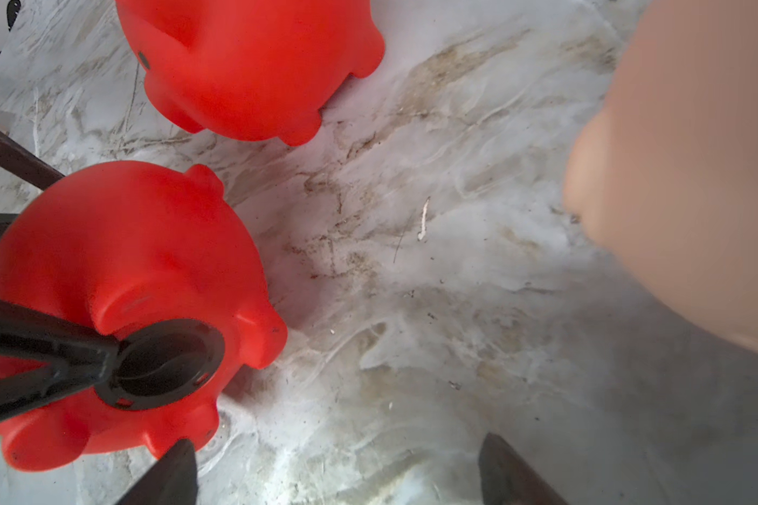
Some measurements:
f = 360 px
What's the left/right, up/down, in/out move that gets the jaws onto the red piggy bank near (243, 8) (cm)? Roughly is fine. left 4; up 10; forward 9
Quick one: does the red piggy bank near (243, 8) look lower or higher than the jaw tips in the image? higher
